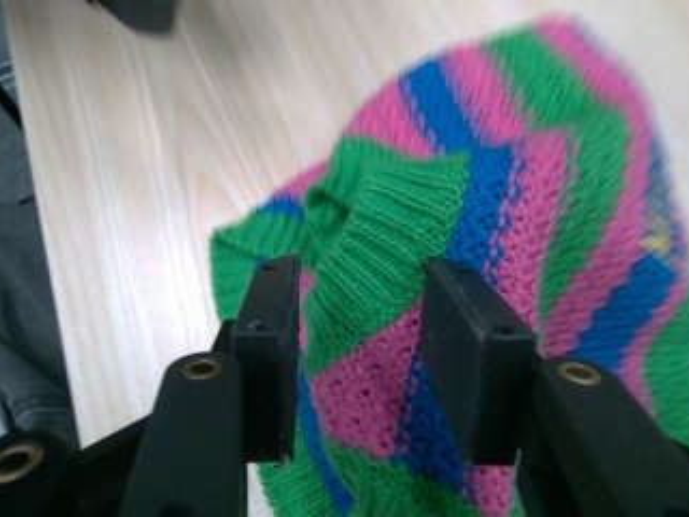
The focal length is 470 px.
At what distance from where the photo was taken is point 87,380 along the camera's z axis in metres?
0.159

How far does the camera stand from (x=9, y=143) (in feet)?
3.366

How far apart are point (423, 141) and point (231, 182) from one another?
0.250 ft

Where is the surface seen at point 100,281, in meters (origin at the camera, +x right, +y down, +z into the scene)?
(-0.093, 0.009, 0.172)

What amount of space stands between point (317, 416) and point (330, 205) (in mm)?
68

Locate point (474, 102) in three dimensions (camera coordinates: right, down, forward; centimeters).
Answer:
(4.1, -5.0, 15.2)

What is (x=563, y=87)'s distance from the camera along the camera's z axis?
14.8 centimetres

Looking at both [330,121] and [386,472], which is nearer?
[386,472]

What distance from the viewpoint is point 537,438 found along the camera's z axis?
0.069 m

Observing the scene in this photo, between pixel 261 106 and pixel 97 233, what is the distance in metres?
0.083

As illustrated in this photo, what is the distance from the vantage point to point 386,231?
5.18 inches

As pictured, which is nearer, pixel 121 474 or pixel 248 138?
pixel 121 474

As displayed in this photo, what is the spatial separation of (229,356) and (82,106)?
7.26 inches

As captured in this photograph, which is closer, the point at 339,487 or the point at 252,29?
the point at 339,487

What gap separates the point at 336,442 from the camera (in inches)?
5.05

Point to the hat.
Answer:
(526, 248)

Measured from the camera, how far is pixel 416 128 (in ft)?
0.503

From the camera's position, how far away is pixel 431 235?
0.129 metres
